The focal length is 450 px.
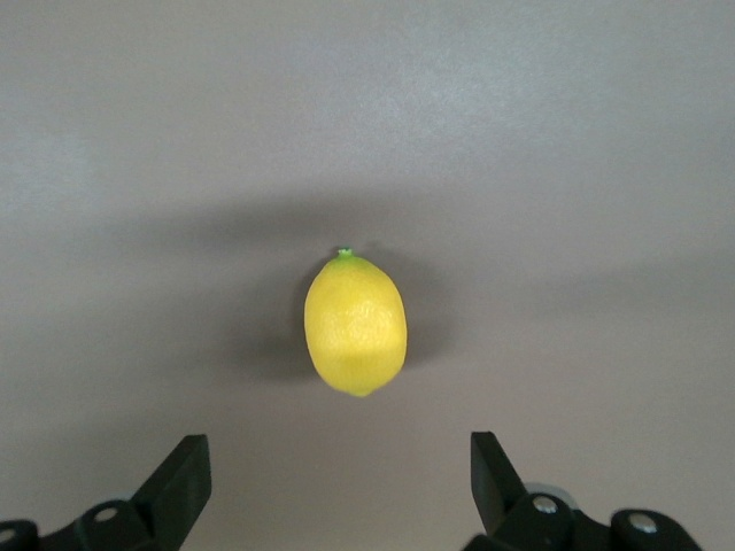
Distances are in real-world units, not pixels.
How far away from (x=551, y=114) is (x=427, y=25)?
9.4 cm

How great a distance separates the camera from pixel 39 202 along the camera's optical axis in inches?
11.71

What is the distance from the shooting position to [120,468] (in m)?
0.355

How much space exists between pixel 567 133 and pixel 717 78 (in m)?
0.094

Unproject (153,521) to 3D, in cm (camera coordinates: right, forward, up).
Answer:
(-5.5, 11.1, -6.2)

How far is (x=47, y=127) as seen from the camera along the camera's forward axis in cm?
28.4

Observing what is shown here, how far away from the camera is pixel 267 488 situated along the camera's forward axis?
1.174ft

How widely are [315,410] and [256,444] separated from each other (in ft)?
0.186

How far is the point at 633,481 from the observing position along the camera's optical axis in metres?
0.352

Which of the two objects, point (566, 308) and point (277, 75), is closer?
point (277, 75)

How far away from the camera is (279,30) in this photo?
268 millimetres

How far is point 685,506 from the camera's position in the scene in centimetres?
35.8

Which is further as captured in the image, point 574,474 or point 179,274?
point 574,474

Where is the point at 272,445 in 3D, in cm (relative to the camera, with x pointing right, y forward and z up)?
(-7.6, 34.7, -13.2)

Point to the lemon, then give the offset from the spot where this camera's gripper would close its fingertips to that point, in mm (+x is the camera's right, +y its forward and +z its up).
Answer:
(355, 326), offset (2, 90, 32)

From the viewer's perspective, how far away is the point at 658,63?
0.887 ft

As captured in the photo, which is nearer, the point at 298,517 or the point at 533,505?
the point at 533,505

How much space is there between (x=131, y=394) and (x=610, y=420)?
0.366 meters
